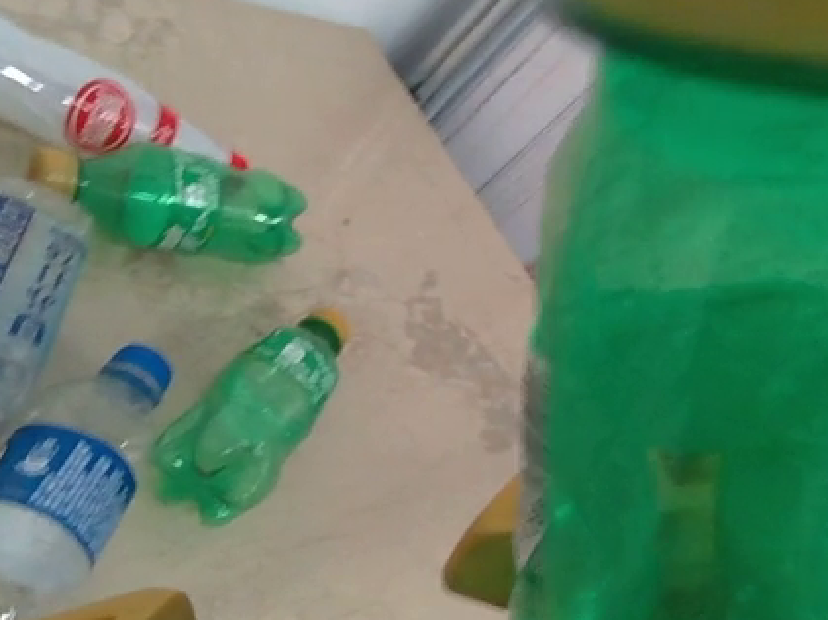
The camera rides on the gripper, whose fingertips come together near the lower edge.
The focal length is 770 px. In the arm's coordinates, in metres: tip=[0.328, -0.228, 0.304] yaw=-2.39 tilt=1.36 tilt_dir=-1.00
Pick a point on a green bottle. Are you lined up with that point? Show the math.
Green bottle: at (155, 197)
Going straight down, the gripper lands: below the picture
Error right in the picture ≈ -0.046 m
Error up in the picture ≈ 0.320 m
Picture right, in the arm's axes = (cos(yaw), sin(yaw)) = (cos(-2.39), sin(-2.39)) = (-0.731, -0.683)
Picture up, in the arm's axes = (-sin(yaw), cos(yaw)) = (0.683, -0.731)
Move = error right × picture right + error up × picture up = -0.046 × (-0.731, -0.683) + 0.320 × (0.683, -0.731) = (0.252, -0.203) m
Target = tip + move = (0.328, -0.228) + (0.252, -0.203) = (0.580, -0.431) m
Length of the move = √(0.252² + (-0.203)²) = 0.324 m
Lined up (within 0.02 m)? 0.324 ≥ 0.02, so no
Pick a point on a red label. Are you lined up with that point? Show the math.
Red label: at (99, 124)
Going straight down, the gripper lands: below the picture
Error right in the picture ≈ -0.091 m
Error up in the picture ≈ 0.362 m
Picture right, in the arm's axes = (cos(yaw), sin(yaw)) = (cos(-2.39), sin(-2.39)) = (-0.731, -0.683)
Picture up, in the arm's axes = (-sin(yaw), cos(yaw)) = (0.683, -0.731)
Move = error right × picture right + error up × picture up = -0.091 × (-0.731, -0.683) + 0.362 × (0.683, -0.731) = (0.314, -0.202) m
Target = tip + move = (0.328, -0.228) + (0.314, -0.202) = (0.642, -0.430) m
Length of the move = √(0.314² + (-0.202)²) = 0.373 m
Lined up (within 0.02 m)? 0.373 ≥ 0.02, so no
